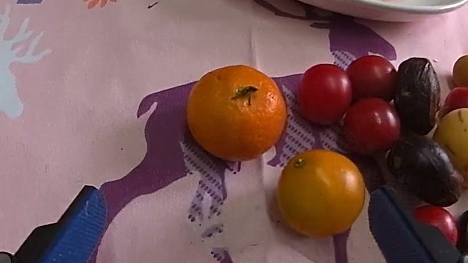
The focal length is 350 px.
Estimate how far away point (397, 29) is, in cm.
23.3
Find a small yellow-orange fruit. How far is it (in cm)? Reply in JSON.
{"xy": [321, 191], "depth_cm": 12.9}
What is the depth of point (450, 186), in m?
0.132
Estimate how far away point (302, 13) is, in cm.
23.3
